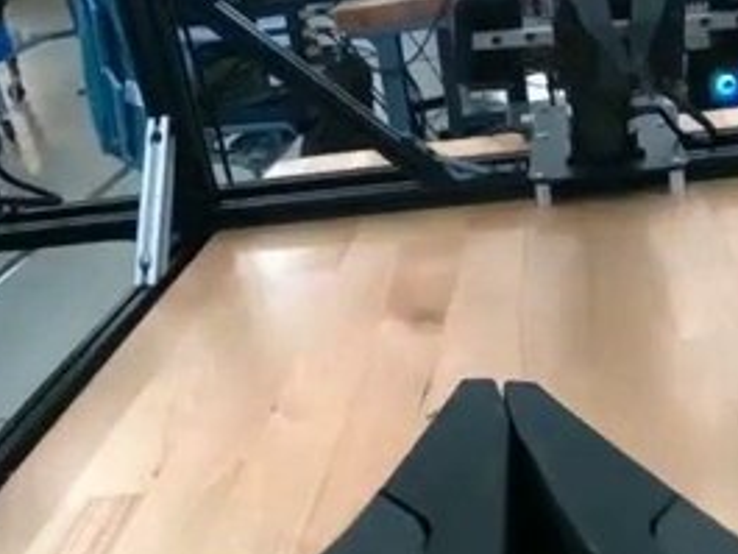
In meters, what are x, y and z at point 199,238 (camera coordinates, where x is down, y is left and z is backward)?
(-0.035, 0.147, -0.805)

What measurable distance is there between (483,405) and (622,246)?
1.848 feet

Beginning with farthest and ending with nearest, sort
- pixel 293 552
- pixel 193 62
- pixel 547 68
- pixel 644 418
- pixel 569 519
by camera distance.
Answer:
pixel 193 62, pixel 547 68, pixel 644 418, pixel 293 552, pixel 569 519

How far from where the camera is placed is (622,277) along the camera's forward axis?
593 mm

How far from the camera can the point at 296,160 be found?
36.14 inches

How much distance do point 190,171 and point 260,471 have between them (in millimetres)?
390

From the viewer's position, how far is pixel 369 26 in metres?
1.947

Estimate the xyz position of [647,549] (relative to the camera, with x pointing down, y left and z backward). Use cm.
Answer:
(2.0, -2.0, -6.5)

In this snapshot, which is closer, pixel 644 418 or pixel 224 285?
pixel 644 418

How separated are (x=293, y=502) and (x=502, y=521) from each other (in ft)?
1.271

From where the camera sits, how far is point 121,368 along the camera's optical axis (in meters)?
0.608

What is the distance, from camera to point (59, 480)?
503 mm

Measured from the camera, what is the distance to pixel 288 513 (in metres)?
0.436

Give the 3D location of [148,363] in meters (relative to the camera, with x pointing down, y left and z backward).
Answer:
(0.057, 0.144, -0.608)

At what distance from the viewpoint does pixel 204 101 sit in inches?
31.26

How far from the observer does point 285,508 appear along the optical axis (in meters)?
0.441

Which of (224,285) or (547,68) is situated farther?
(224,285)

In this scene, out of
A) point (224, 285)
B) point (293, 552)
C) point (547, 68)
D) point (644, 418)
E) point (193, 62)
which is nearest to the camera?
point (293, 552)

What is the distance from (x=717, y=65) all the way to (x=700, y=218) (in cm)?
16.0

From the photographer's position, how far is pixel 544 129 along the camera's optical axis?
824 millimetres

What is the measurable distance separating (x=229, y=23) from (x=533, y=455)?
2.334 feet

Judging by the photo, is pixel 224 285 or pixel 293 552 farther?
pixel 224 285

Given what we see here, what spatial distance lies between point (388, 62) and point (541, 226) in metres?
1.458
